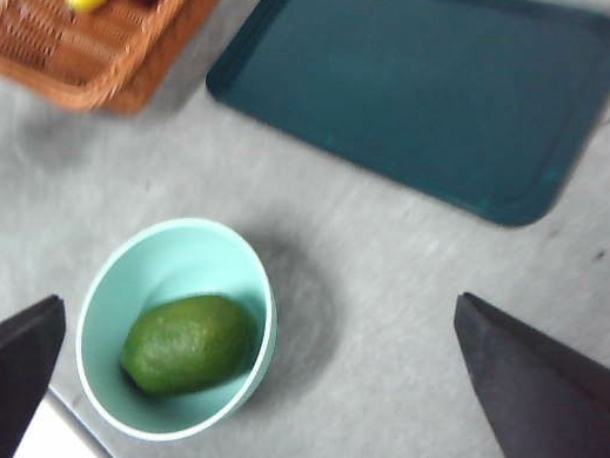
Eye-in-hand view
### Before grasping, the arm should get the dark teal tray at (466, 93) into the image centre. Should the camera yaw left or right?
Right

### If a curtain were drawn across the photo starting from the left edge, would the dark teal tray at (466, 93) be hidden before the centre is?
No

